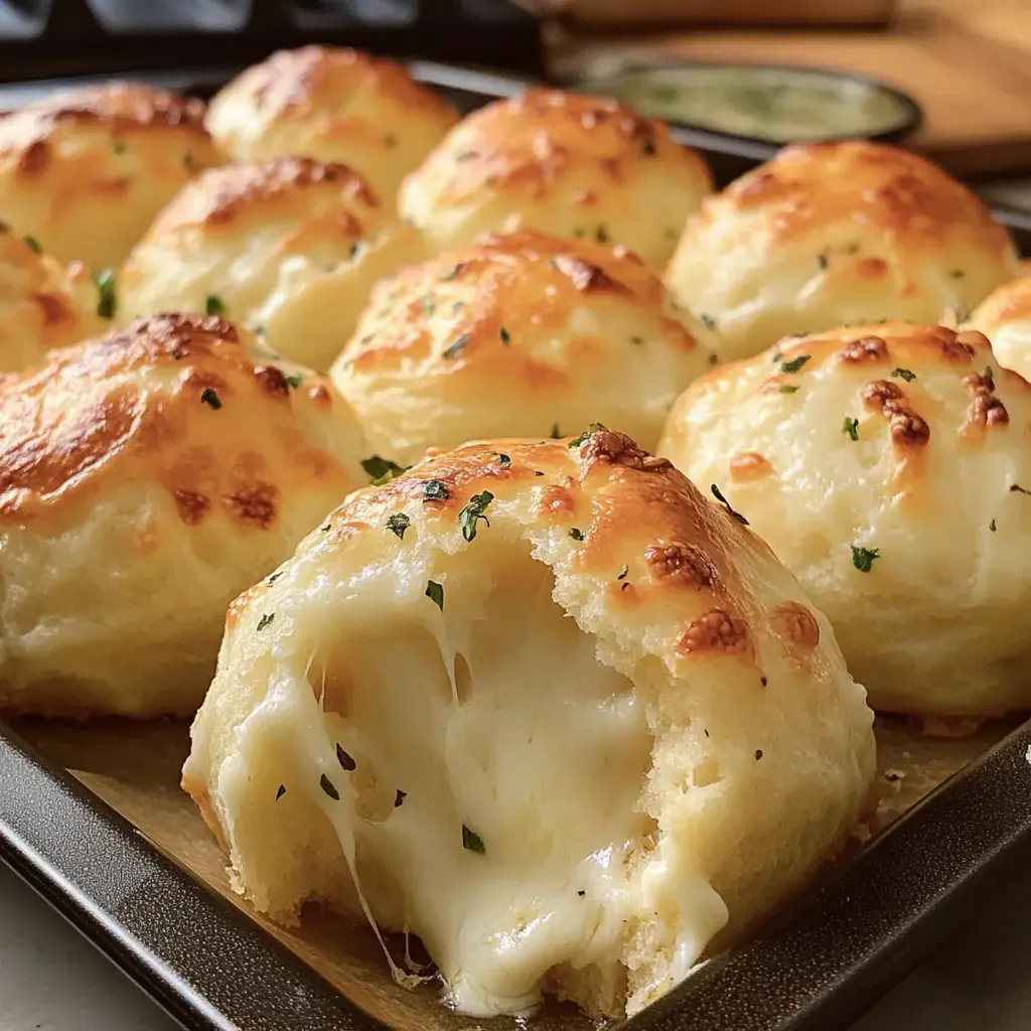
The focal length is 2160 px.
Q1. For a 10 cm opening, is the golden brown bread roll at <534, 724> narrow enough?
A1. Yes

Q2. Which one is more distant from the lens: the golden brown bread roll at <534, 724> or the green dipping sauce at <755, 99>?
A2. The green dipping sauce

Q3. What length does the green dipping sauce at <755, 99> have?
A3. 8.7 cm

